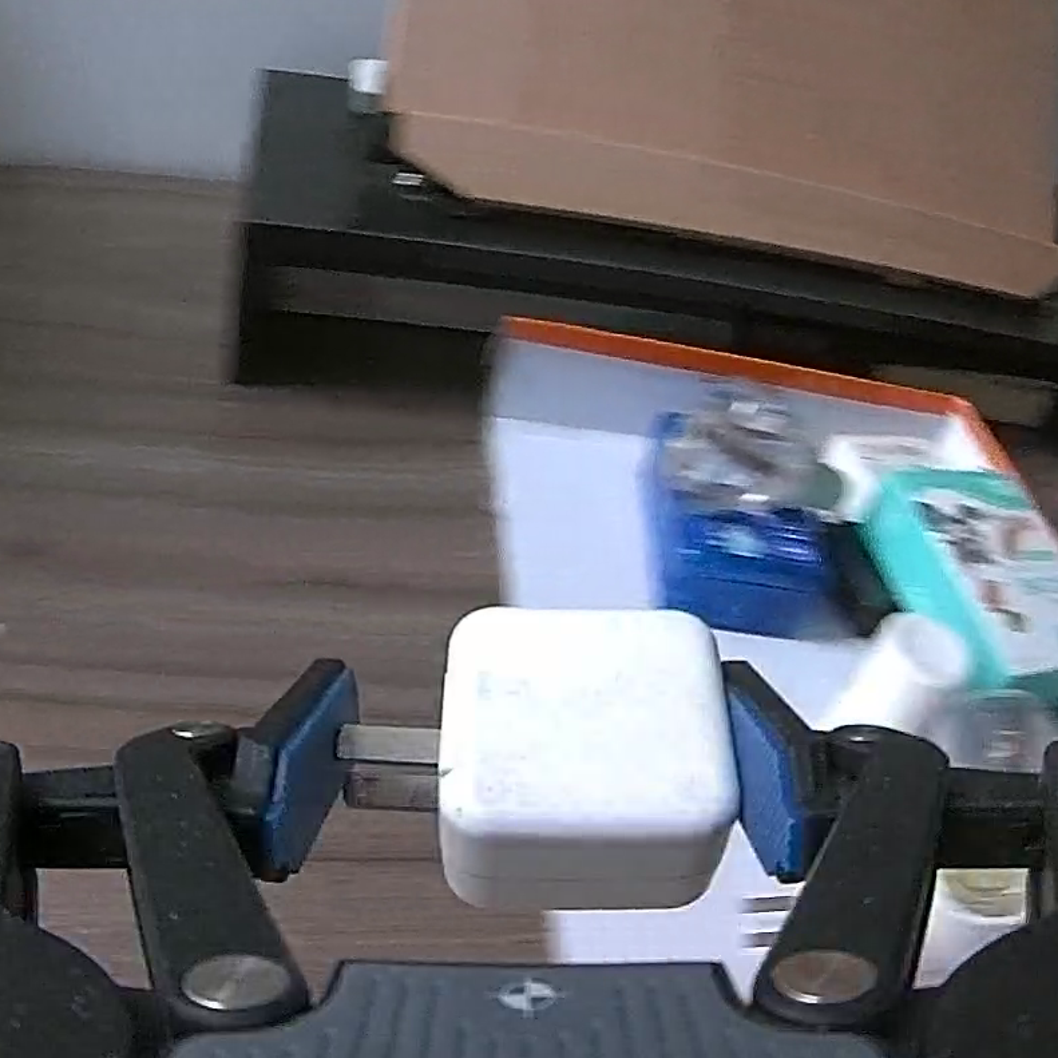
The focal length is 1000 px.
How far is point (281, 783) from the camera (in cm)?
10.6
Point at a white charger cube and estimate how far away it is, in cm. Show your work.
Position in the image: (587, 734)
Edges: (439, 758), (733, 758)
Size in the image = 733 - 439 = 294 px
Actual size ≈ 3.9 cm
Depth = focal length * actual size / size in the image = 1000 * 3.9 / 294 = 13.3 cm
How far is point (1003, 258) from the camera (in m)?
0.494
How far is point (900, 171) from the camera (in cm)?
48.4
